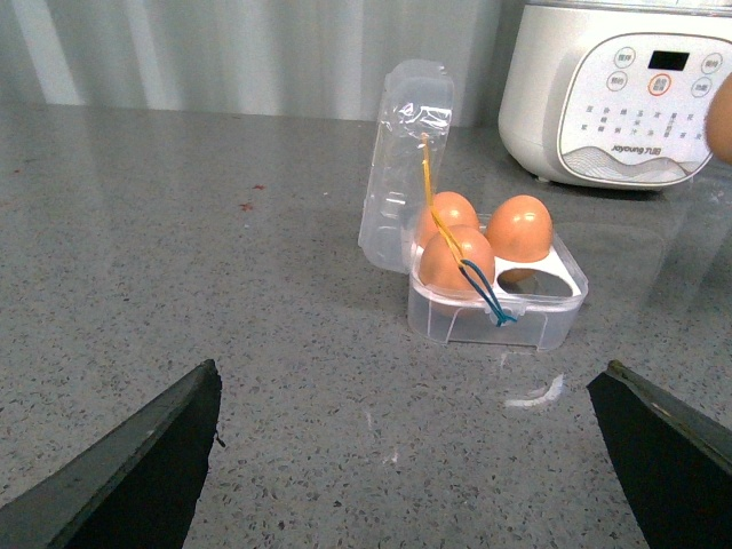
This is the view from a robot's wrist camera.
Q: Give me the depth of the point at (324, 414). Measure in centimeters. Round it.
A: Maybe 22 centimeters.
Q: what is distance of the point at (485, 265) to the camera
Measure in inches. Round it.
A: I'd say 10 inches.
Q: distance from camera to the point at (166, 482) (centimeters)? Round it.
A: That's 8 centimeters.
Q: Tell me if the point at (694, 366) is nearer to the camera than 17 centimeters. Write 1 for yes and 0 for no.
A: 0
